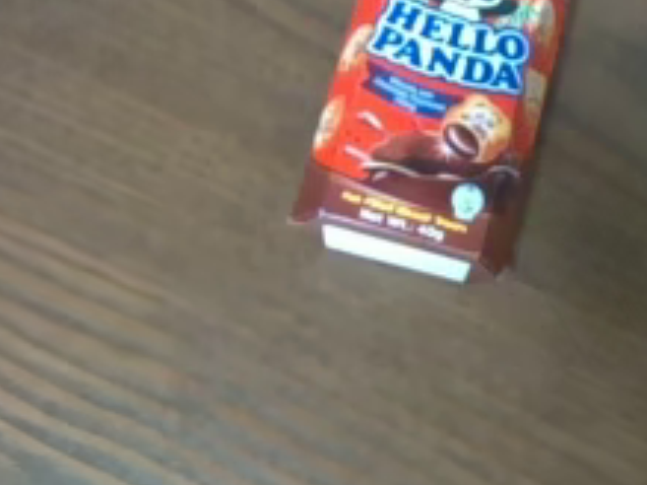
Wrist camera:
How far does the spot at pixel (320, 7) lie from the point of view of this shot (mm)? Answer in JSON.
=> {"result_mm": 413}
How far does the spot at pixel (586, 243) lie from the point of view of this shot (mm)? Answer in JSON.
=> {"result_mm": 383}
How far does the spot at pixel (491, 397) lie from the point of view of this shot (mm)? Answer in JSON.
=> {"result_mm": 366}
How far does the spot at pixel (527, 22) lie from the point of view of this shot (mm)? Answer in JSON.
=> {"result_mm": 364}
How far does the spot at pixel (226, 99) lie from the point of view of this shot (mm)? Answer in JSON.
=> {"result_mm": 403}
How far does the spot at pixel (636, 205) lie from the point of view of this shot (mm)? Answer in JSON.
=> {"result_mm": 387}
